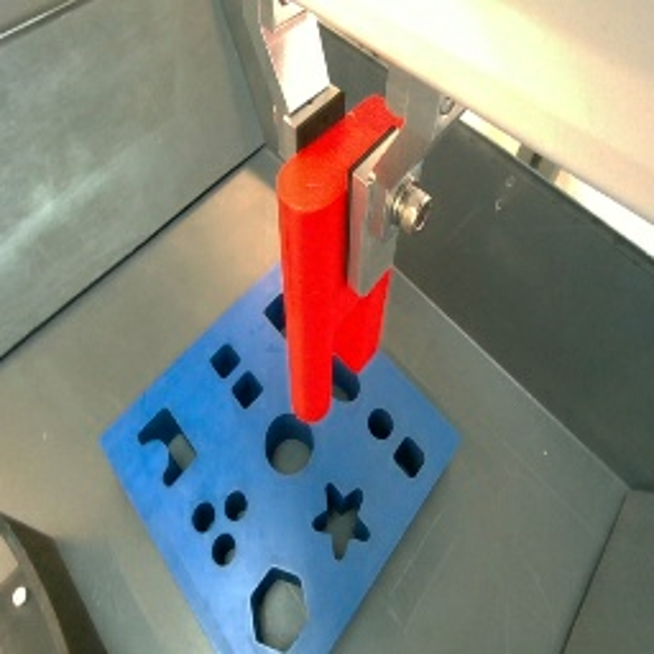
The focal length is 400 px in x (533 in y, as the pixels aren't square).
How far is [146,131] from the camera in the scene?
1.522 ft

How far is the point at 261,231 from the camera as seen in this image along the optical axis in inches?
20.13

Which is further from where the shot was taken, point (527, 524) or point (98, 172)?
point (98, 172)

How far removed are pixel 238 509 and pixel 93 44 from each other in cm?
36.9

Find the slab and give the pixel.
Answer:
(282, 461)

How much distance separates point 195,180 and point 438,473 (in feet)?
1.336

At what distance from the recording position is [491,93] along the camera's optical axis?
69mm

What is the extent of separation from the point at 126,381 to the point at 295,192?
1.215 feet

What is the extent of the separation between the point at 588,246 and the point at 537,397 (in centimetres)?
13.6

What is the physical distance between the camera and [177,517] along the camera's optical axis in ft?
1.050

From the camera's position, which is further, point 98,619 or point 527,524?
point 527,524

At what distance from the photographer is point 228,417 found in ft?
1.167

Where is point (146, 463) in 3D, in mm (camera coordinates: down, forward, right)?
(87, 337, -147)

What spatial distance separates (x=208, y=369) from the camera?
374 millimetres

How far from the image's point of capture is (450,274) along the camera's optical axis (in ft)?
1.456

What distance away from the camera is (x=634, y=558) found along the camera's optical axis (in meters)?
0.334

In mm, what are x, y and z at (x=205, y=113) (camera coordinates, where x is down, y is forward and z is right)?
(-207, 514, -148)

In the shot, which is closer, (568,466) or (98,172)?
(568,466)
